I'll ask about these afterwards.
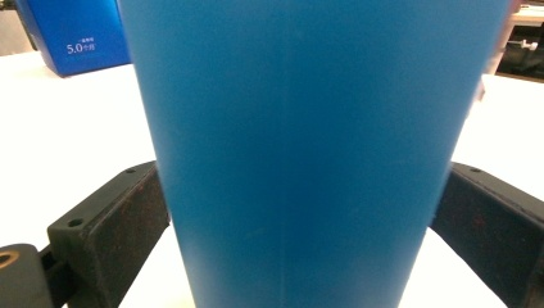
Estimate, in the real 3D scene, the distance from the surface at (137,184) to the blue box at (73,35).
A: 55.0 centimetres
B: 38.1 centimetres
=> B
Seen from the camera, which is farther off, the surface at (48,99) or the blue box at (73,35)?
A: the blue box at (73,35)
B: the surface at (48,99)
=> A
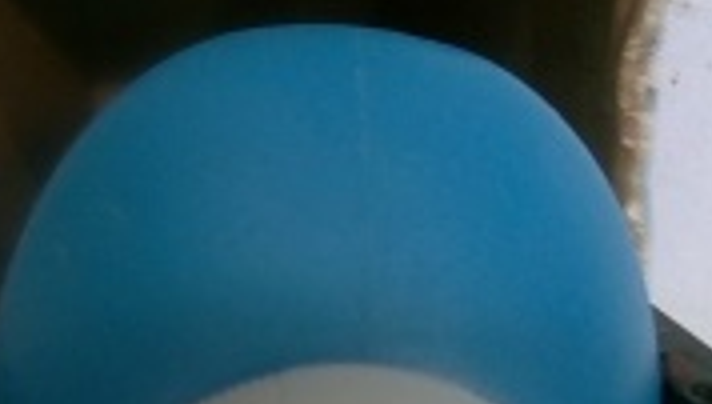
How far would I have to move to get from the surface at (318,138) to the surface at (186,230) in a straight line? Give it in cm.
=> 1.4 centimetres
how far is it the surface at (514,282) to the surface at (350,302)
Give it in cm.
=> 1.5 centimetres
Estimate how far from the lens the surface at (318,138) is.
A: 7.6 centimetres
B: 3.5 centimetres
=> A
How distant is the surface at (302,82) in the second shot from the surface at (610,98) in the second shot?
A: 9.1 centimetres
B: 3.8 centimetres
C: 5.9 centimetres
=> C
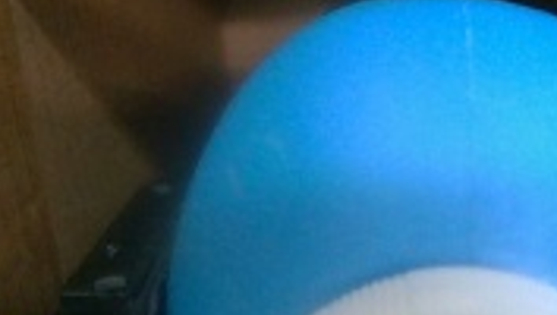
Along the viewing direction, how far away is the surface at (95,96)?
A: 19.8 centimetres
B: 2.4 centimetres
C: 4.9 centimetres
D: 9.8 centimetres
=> D
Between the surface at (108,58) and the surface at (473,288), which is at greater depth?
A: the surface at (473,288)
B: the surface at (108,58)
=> B
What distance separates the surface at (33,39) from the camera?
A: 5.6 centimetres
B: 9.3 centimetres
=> B
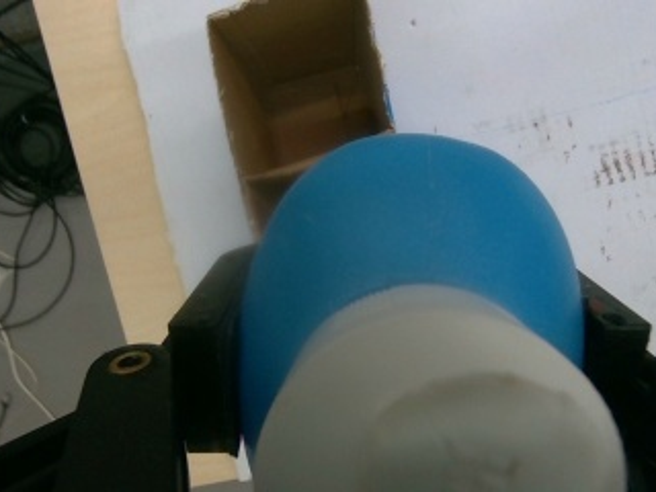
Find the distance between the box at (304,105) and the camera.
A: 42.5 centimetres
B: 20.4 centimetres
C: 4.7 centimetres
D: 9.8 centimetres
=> A
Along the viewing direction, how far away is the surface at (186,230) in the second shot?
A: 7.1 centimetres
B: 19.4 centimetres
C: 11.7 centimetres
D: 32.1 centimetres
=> A
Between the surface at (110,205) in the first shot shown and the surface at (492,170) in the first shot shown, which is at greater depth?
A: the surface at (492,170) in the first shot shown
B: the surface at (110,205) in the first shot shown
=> A
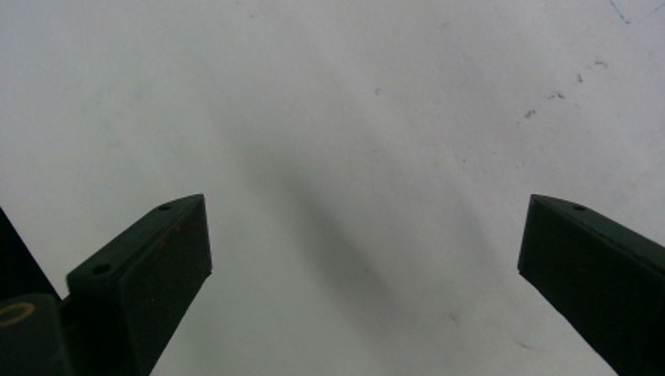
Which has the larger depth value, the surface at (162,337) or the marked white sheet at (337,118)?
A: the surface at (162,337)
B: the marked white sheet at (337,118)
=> B
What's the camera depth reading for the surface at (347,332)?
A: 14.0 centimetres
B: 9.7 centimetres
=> A
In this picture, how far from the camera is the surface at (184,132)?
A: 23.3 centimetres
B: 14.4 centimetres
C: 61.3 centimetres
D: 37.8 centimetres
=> B
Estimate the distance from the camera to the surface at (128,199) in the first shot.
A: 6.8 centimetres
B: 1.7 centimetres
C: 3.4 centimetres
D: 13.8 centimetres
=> A
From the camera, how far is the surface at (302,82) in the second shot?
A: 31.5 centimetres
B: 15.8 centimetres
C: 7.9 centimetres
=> C
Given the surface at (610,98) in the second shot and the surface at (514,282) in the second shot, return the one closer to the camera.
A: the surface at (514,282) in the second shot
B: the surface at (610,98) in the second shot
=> A
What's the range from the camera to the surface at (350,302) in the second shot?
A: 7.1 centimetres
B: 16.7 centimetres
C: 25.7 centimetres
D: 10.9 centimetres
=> A
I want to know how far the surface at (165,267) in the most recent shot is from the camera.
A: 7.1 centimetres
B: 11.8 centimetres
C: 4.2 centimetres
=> A
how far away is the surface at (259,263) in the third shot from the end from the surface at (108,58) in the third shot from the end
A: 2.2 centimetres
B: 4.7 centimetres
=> B
